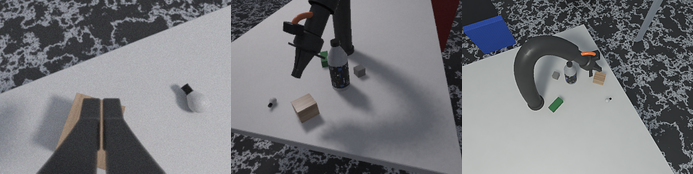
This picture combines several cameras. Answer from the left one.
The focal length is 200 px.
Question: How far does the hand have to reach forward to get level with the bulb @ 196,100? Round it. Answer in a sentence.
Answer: Projected onto the approach axis, the distance from the fingertips to the bulb @ 196,100 comes to 12 cm.

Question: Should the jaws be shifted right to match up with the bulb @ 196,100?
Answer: yes

